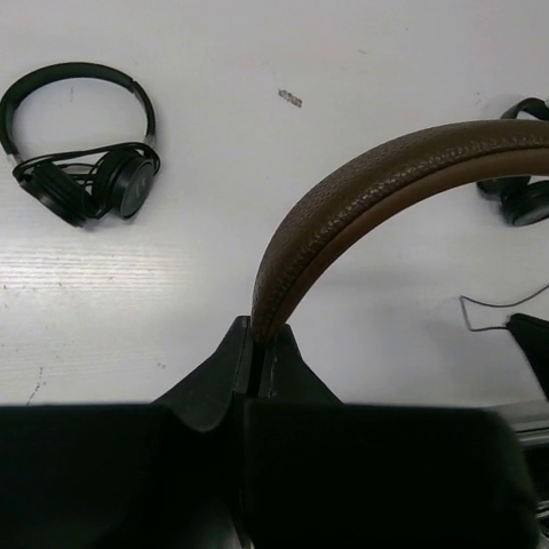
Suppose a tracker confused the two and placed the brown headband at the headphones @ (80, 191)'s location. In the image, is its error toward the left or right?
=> Left
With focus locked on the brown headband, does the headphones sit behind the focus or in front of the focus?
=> Behind the focus
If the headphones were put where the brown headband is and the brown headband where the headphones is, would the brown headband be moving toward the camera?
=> No
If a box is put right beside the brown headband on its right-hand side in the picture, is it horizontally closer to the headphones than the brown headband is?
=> No
